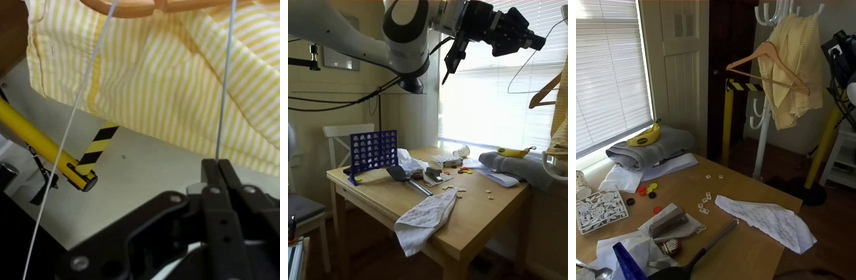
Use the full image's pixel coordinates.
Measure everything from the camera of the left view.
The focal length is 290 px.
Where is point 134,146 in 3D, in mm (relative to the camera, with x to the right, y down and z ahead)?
(-30, 34, 1632)

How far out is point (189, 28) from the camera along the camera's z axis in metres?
0.25

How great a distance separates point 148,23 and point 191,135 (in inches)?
4.71

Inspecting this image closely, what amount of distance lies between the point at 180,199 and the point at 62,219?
58.45 inches

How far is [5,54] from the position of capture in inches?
68.52

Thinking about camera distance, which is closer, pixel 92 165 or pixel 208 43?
pixel 208 43

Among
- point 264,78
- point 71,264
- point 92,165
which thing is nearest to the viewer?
point 71,264

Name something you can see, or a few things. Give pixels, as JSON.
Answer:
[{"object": "thin wire hanger", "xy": [226, 70]}]

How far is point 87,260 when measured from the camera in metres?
0.09

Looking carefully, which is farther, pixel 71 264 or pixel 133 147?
pixel 133 147

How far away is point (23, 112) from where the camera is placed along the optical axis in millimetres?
1778

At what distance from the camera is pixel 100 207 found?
1.51m

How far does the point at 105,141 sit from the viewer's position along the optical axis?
967 millimetres

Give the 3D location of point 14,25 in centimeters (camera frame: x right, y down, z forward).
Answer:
(-69.1, -63.3, 165.6)

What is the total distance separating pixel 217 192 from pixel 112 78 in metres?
0.21

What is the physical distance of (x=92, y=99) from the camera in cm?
33.4

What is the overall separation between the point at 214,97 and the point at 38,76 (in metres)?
0.20

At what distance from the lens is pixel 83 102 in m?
0.35
